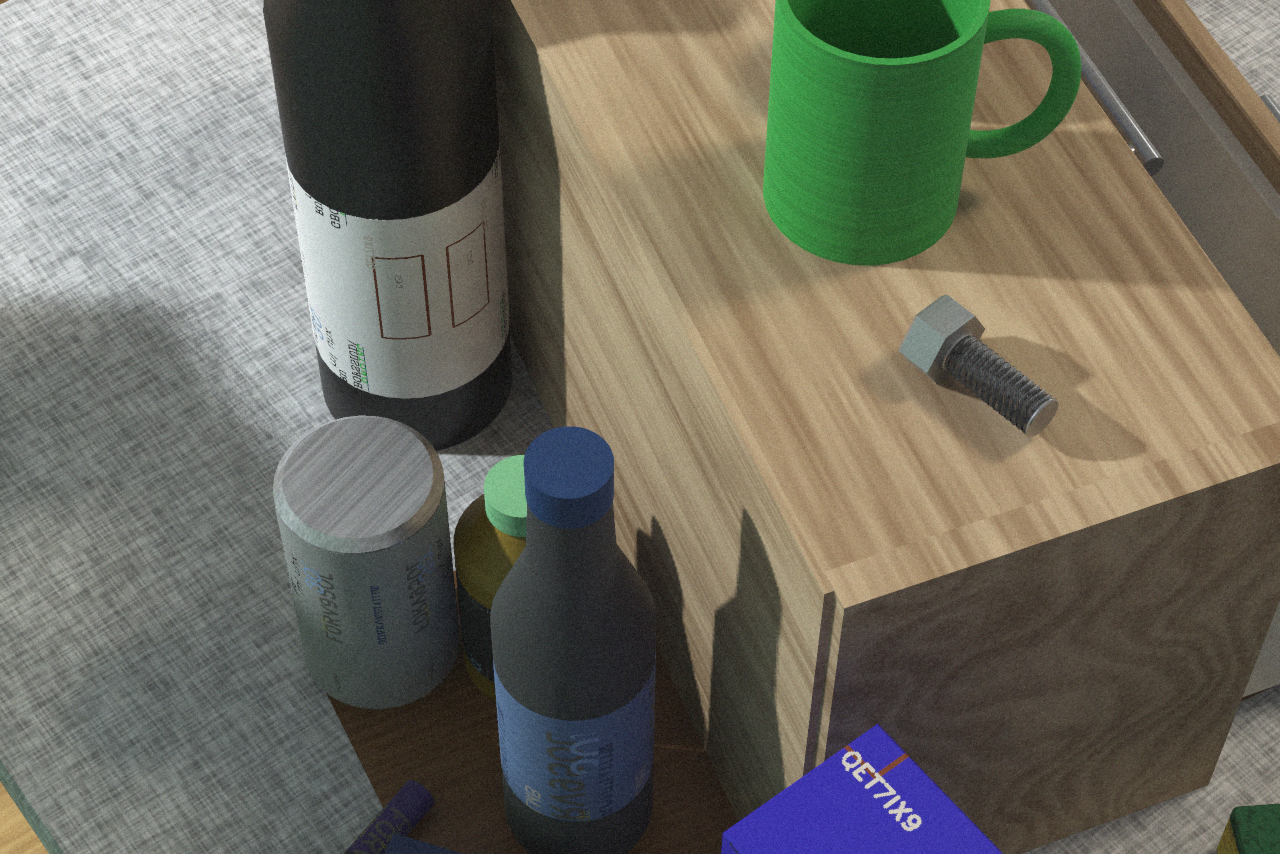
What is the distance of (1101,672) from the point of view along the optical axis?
34.42 inches

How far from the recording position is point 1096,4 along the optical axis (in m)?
1.167

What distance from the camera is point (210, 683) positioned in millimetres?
1020

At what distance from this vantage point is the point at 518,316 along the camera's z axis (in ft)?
3.627

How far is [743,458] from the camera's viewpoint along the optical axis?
2.675ft

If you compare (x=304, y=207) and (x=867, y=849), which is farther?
(x=304, y=207)

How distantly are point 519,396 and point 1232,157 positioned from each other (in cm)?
33.9

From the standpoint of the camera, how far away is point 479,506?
95.6 centimetres

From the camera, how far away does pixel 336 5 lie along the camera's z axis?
2.954 feet

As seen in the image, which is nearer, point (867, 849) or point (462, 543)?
point (867, 849)

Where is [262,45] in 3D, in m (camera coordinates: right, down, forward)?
(-0.195, -0.197, 1.255)

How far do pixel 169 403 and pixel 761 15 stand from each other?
349mm

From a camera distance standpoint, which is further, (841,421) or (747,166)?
(747,166)

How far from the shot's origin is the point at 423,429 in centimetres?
108.1

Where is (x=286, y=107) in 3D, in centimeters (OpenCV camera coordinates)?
(-13.8, -12.5, 95.0)

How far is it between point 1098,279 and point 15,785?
0.481 m

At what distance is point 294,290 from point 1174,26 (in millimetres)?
429

